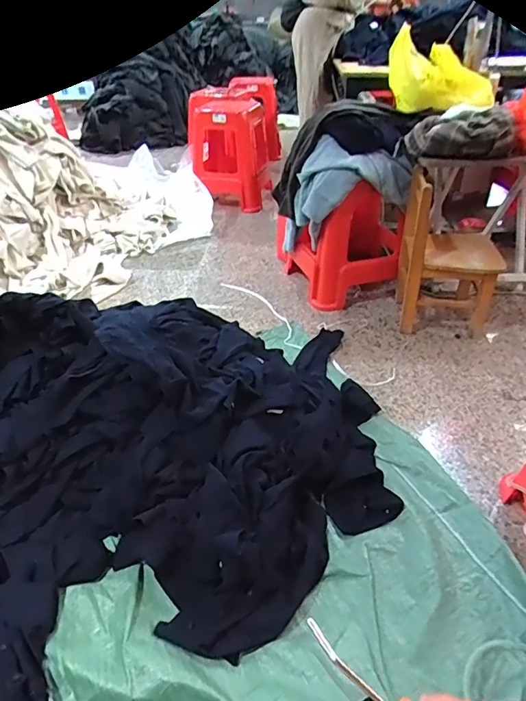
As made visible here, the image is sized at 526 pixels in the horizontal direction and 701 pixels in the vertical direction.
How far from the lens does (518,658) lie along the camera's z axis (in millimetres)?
811

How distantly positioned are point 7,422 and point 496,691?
1.066 m

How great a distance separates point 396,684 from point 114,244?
190.0 centimetres

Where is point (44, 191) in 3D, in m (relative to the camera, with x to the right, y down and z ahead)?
(-0.884, -0.644, 1.901)

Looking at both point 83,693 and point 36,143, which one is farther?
point 36,143

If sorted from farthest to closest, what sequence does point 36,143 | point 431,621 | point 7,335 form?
point 36,143 > point 7,335 > point 431,621

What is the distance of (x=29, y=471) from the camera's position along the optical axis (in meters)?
1.015

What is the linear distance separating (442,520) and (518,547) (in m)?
0.155

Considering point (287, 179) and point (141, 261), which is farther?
point (141, 261)

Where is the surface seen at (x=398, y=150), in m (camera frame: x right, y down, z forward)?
(0.426, -0.631, 1.480)

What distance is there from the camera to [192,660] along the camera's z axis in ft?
2.653

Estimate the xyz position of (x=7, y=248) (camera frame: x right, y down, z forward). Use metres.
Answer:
(-0.930, -0.372, 1.710)

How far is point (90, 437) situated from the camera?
1.036m

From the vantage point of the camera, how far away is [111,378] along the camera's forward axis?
103.0 cm

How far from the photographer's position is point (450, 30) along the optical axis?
150.9 cm

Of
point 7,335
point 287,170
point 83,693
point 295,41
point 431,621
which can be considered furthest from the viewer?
point 295,41

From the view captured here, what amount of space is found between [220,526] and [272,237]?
62.99 inches

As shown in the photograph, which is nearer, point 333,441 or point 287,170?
point 333,441

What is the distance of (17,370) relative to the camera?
1.056 metres

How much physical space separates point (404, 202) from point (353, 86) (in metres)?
0.608

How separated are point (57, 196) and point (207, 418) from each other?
55.95 inches

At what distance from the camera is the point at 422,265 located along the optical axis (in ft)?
4.793

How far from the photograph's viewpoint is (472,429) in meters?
1.251
